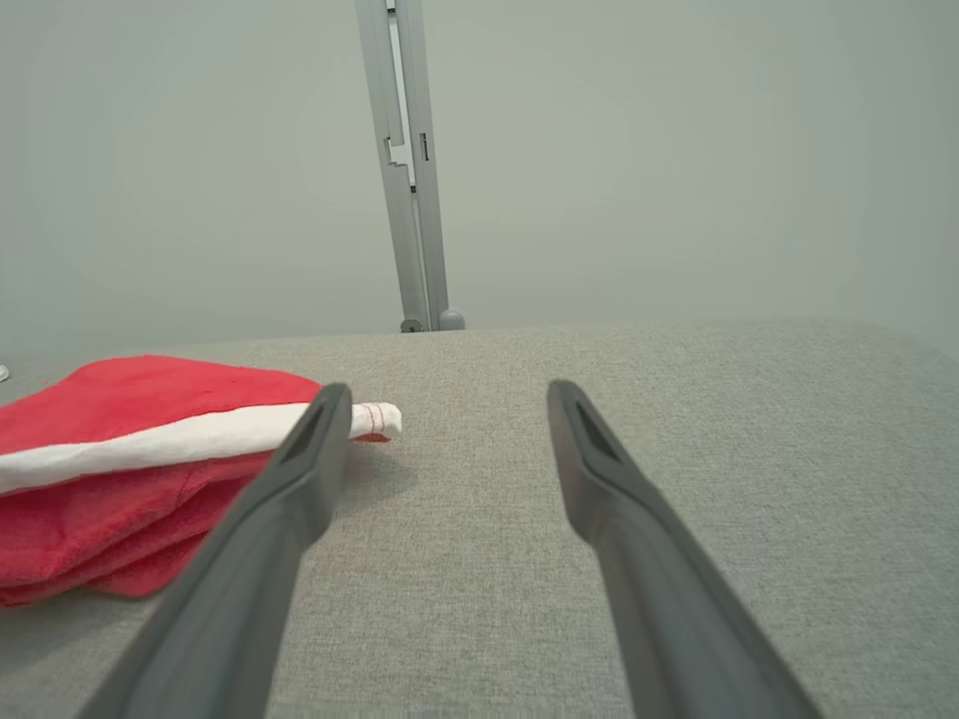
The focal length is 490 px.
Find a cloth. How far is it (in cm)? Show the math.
Position in the image: (158, 427)
Endpoints: (42, 392), (65, 590)
Size in the image = sqrt((65 - 42)^2 + (590 - 392)^2) = 199 px
Real size ≈ 9.3 cm
Depth = focal length * real size / size in the image = 490 * 9.3 / 199 = 22.9 cm
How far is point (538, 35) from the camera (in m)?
0.593
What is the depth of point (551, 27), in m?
0.587
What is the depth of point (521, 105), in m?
0.632
